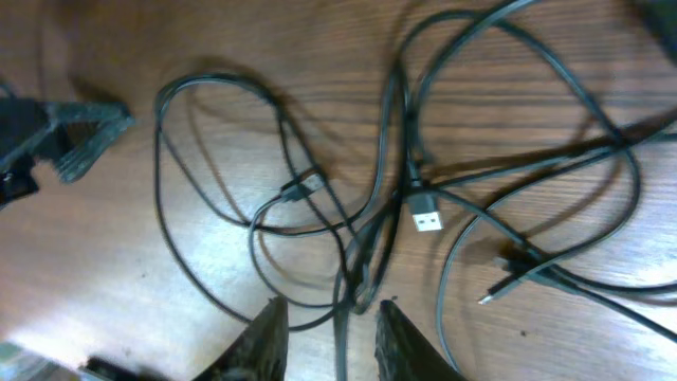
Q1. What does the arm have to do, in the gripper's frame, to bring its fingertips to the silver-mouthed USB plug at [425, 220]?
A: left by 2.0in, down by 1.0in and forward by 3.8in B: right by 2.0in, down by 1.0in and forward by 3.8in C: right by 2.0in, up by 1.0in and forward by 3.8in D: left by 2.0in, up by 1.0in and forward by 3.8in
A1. B

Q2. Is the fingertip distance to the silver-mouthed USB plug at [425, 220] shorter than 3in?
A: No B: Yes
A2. A

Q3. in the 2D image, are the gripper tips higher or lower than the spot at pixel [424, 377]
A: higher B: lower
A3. A

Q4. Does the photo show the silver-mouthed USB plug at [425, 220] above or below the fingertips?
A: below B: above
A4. B

